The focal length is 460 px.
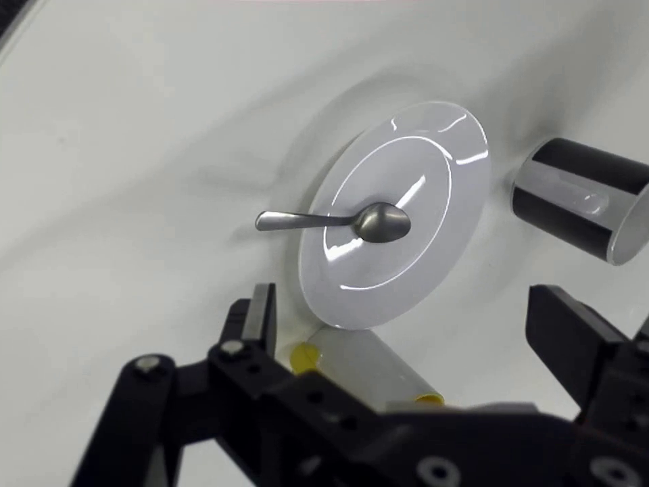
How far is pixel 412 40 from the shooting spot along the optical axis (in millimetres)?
301

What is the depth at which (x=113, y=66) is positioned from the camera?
0.687ft

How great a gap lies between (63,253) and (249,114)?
0.123m

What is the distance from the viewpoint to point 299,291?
34.9 centimetres

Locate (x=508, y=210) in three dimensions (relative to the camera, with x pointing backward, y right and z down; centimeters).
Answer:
(-46.7, 18.2, -3.3)

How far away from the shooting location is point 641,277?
0.825m

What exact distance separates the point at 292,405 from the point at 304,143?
22.2 centimetres

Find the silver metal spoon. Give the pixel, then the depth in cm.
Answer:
[369,222], 34.2 cm

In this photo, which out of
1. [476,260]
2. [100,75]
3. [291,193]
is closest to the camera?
[100,75]

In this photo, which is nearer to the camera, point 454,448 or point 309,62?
point 454,448

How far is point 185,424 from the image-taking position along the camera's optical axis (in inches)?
4.21

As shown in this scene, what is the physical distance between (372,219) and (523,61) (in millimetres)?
181

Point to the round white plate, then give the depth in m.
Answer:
(468, 186), 0.395 m

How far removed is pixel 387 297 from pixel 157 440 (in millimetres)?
332

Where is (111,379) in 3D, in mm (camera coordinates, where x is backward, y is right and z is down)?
(-290, -135, 87)

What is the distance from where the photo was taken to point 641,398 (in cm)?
9.4

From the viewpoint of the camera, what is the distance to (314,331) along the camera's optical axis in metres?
0.382

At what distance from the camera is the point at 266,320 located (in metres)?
0.132

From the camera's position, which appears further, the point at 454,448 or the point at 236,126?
the point at 236,126
